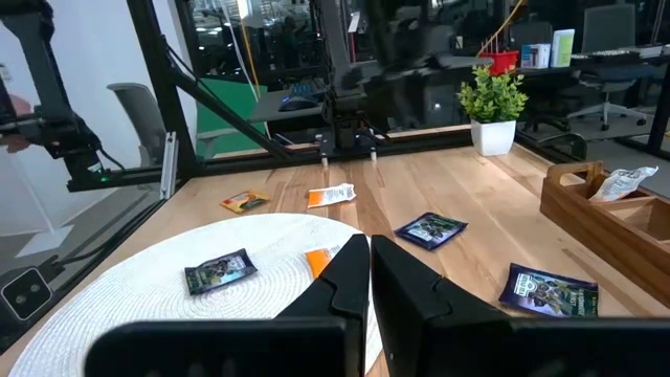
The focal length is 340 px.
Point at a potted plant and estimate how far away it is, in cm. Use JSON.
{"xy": [492, 101], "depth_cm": 62.4}
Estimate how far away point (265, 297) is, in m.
0.354
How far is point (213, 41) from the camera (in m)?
3.479
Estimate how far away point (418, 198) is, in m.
0.538
